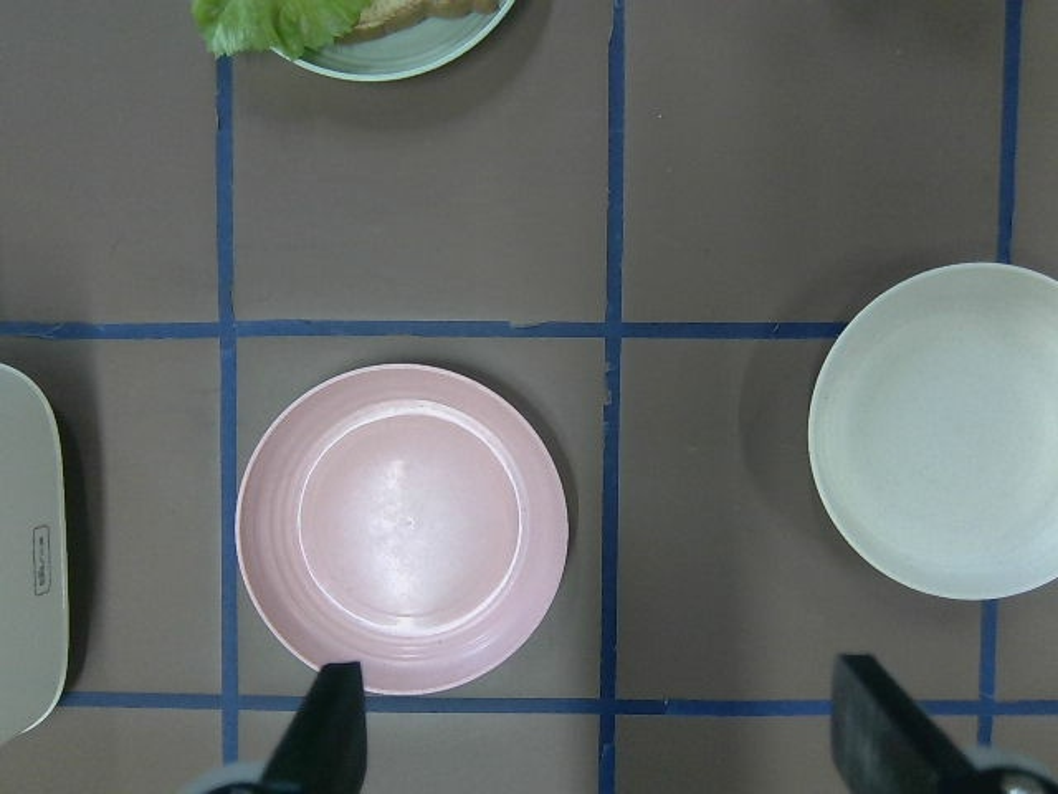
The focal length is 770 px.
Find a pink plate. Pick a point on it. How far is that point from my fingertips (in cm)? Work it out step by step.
Where the fingertips would meet: pixel (592, 675), depth ≈ 16.0 cm
Pink plate: pixel (402, 533), depth ≈ 48.9 cm
Ahead = object depth − fingertip depth = 48.9 − 16.0 = 32.9 cm
Right of the fingertips ≈ -9.6 cm
Down from the fingertips ≈ 2.8 cm
Distance = √(ahead² + right² + down²) = √(32.9² + (-9.6)² + 2.8²) = 34.4 cm
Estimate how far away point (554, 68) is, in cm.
47.6
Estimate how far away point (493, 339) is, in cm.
48.6
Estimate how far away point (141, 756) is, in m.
0.50
